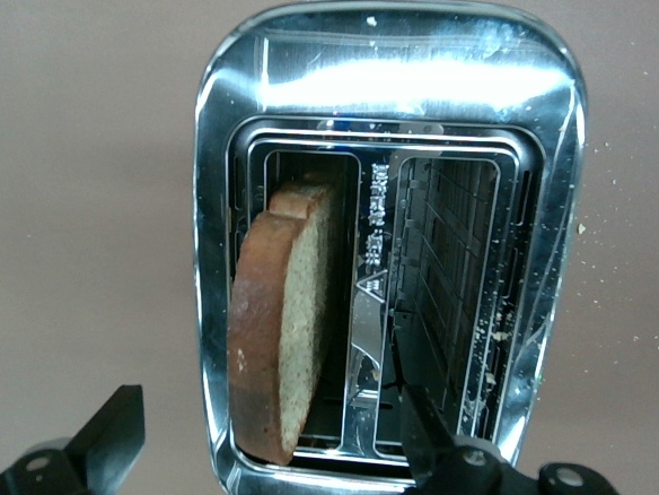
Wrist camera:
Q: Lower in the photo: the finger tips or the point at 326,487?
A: the point at 326,487
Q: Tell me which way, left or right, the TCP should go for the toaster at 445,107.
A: right
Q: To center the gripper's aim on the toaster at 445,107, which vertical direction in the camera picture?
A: up
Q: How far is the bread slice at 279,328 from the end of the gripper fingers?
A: roughly 1.4 inches
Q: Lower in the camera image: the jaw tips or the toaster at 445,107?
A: the jaw tips
